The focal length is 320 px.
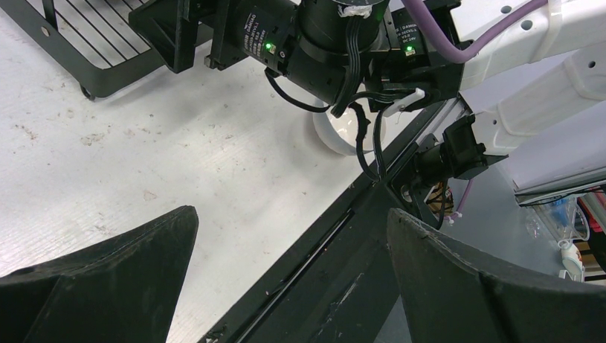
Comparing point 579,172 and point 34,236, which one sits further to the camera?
point 579,172

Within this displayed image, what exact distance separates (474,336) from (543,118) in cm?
41.9

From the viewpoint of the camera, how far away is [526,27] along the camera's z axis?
9.46 inches

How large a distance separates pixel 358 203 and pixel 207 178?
9.12 inches

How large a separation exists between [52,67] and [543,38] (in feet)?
1.464

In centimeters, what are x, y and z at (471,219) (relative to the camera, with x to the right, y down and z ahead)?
(33.8, 9.7, 64.0)

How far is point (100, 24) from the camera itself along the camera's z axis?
1.207ft

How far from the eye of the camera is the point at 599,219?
1117 mm

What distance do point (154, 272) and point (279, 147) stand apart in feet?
1.142

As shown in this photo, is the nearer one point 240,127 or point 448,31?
point 448,31

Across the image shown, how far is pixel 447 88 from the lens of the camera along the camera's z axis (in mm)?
271

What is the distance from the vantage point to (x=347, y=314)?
41.1 centimetres

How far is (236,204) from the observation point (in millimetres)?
384

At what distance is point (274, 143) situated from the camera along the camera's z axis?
44.4 cm

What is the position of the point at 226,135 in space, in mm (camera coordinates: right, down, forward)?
(-97, -46, 408)

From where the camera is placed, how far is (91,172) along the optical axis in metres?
0.313

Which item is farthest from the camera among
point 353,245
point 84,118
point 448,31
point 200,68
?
point 353,245

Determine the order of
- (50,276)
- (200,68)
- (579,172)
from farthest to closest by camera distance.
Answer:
(579,172), (200,68), (50,276)

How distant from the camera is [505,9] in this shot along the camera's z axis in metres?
0.243

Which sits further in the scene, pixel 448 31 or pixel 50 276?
pixel 448 31

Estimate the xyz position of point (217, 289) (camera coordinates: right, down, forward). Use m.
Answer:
(-0.091, 0.126, 0.339)

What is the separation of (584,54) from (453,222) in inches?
13.53

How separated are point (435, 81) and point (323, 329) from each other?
0.305 m
